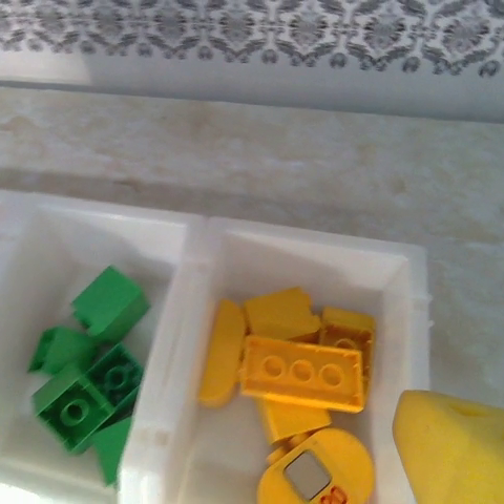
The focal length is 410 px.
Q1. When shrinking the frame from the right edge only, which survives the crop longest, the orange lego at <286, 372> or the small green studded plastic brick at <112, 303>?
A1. the small green studded plastic brick

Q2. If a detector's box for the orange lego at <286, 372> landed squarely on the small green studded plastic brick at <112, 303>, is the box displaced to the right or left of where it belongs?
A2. left

